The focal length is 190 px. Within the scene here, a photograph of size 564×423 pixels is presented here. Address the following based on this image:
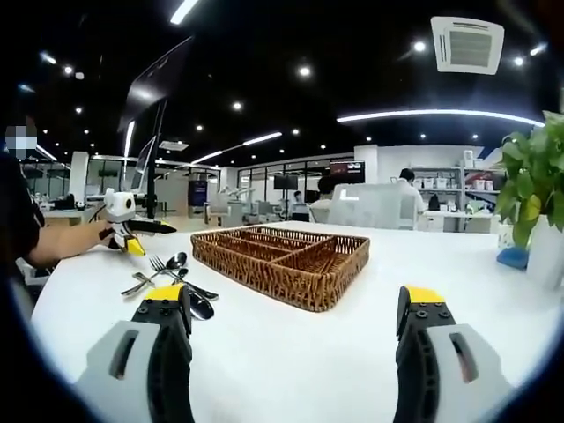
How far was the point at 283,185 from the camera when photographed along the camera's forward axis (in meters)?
4.542

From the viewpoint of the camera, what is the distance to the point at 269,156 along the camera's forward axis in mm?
5653

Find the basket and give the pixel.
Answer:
(284, 255)

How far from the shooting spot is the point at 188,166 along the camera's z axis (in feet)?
17.040

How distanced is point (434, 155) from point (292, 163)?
170.10 inches

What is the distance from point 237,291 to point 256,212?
513.7cm

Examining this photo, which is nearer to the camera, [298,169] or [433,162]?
[433,162]

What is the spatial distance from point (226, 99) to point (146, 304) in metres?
3.828

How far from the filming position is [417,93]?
2224 millimetres

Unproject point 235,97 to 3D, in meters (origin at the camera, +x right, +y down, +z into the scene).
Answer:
(-1.076, -2.070, 3.004)

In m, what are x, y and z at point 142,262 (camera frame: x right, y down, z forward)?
(-0.341, 0.129, 0.307)

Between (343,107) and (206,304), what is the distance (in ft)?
12.790

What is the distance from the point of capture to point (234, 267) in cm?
29.7

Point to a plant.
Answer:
(534, 198)

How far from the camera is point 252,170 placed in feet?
18.746

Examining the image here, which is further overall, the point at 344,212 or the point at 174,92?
the point at 174,92

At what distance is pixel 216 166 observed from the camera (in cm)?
547.9

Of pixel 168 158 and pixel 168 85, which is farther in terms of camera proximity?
pixel 168 158

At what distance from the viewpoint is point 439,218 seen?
2011mm
